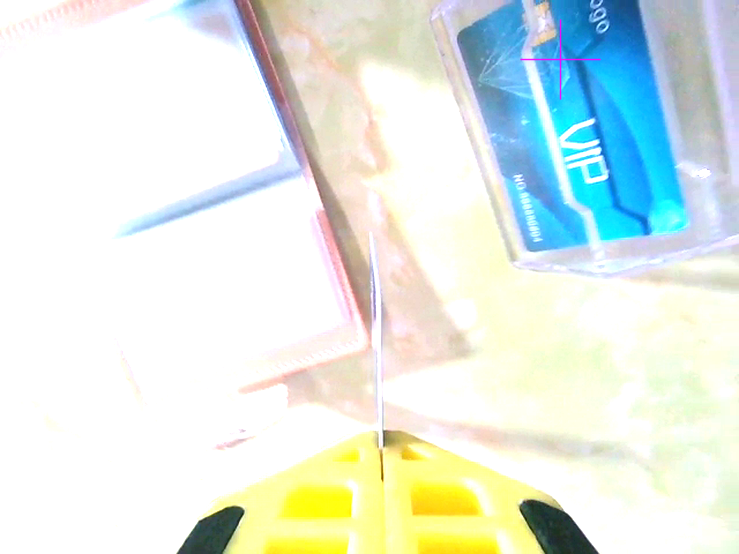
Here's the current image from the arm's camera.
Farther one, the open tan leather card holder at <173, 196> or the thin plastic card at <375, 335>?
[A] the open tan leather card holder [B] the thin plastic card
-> B
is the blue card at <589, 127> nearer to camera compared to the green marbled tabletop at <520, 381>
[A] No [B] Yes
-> B
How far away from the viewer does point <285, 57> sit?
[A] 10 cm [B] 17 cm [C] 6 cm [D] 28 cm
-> B
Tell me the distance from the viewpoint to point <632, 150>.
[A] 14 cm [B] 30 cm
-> A
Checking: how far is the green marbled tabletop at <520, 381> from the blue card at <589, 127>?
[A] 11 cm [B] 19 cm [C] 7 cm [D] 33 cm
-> A
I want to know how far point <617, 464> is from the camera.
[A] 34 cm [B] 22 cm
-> B
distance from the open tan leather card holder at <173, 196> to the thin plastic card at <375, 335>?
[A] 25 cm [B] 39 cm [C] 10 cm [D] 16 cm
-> C
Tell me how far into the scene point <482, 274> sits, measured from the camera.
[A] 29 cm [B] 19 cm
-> B
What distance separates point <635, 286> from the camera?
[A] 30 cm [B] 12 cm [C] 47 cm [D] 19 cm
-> D
